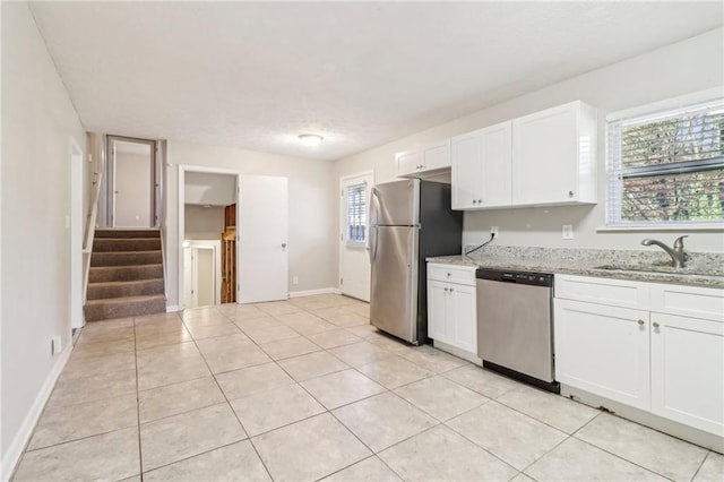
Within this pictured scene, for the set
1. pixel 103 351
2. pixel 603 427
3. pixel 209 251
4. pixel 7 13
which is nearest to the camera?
pixel 7 13

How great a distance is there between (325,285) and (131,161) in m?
5.10

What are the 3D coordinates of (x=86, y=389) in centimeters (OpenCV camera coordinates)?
(-197, 106, 244)

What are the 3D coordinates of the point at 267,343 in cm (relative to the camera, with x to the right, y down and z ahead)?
(-96, 104, 346)

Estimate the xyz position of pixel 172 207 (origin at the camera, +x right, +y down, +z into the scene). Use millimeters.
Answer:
(-2637, -464, 4750)

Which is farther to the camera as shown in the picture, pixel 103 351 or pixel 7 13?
pixel 103 351

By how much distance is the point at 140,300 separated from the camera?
179 inches

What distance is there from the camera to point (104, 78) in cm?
289

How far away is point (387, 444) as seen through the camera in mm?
1834

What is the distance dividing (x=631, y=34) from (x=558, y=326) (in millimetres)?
1982

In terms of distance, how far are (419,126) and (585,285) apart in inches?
103

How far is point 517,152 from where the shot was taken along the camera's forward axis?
2.88 m

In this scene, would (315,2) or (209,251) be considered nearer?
(315,2)

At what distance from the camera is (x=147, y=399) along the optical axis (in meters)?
2.31

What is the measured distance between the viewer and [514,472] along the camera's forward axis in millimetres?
1614

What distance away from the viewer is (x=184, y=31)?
221 cm

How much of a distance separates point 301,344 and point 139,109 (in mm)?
2978

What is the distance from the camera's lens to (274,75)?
2.80m

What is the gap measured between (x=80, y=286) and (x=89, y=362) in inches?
66.4

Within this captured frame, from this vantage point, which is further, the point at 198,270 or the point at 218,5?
the point at 198,270

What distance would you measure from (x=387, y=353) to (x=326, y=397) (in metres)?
0.97

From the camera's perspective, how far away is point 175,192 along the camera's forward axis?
478cm

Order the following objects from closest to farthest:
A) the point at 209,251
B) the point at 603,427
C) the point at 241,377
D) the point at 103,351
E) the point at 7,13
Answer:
the point at 7,13
the point at 603,427
the point at 241,377
the point at 103,351
the point at 209,251
